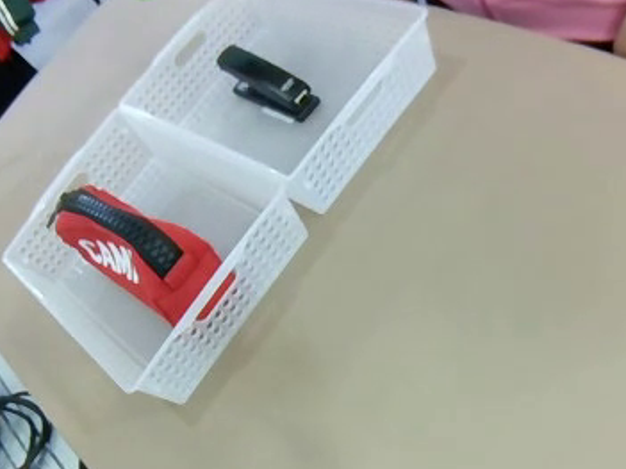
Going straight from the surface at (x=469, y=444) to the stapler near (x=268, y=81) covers 41cm.
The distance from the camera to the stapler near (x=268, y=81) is 66cm.
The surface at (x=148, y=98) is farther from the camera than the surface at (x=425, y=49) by 13cm.
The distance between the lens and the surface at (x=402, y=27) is 61cm.
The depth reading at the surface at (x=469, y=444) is 43cm.
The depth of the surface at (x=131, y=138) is 73cm.
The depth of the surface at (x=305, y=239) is 59cm.
